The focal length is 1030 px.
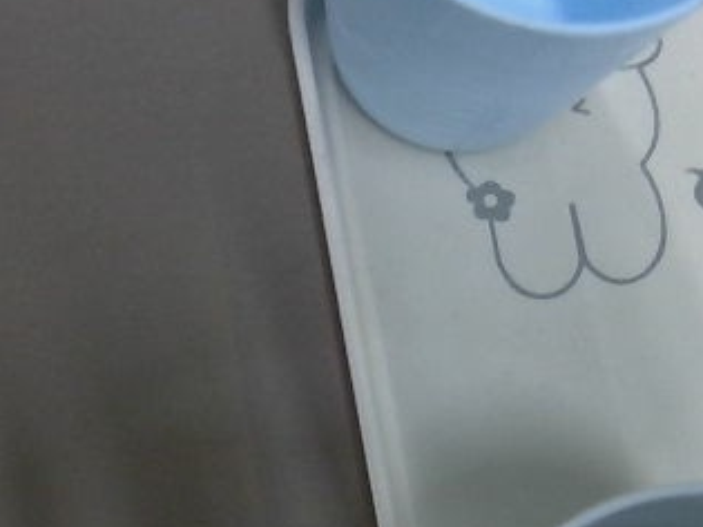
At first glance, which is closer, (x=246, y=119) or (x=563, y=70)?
(x=563, y=70)

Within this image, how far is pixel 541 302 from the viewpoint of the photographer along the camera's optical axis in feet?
0.769

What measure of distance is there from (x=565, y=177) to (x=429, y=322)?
4.8 cm

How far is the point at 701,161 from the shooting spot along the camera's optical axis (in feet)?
0.811

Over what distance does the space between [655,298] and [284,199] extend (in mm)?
88

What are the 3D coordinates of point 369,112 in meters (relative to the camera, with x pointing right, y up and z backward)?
(0.004, 0.033, -0.232)

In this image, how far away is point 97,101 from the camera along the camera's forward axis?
9.17 inches

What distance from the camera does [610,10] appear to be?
223 mm

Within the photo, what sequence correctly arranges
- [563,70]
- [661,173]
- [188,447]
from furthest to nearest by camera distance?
[661,173], [188,447], [563,70]

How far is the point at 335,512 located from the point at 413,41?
100 millimetres

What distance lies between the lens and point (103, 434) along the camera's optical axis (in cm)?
21.7

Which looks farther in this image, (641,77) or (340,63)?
(641,77)

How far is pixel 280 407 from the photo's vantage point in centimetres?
22.2

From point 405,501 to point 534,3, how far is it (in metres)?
0.117

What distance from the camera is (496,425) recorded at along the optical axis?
0.227 m

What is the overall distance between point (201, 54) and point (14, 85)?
0.136ft

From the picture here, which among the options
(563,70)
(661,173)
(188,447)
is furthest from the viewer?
(661,173)

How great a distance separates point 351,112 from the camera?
239 millimetres

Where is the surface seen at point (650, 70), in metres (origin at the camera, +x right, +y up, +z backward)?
(0.071, 0.046, -0.251)

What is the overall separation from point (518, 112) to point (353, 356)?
62 mm

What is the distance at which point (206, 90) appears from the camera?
0.237 metres

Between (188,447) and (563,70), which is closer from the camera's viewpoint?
(563,70)

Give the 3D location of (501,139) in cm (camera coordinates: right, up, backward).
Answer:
(3.3, 2.7, -22.9)
